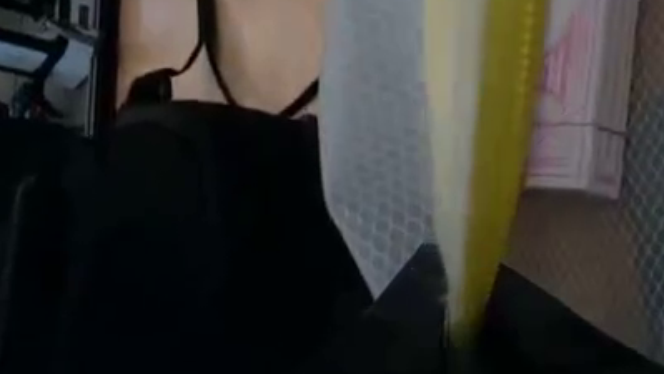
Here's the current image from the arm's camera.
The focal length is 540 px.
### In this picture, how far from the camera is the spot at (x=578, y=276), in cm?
18.0cm

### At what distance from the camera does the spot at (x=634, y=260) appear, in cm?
16.7cm

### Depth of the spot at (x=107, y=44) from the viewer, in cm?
54.9cm

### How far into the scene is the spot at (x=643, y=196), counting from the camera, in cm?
16.7cm

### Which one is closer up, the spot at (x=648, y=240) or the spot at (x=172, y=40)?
the spot at (x=648, y=240)

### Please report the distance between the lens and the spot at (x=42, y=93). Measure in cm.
358.6cm

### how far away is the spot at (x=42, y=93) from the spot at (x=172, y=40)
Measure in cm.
357.9cm

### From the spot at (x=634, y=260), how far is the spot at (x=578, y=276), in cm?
2.0cm

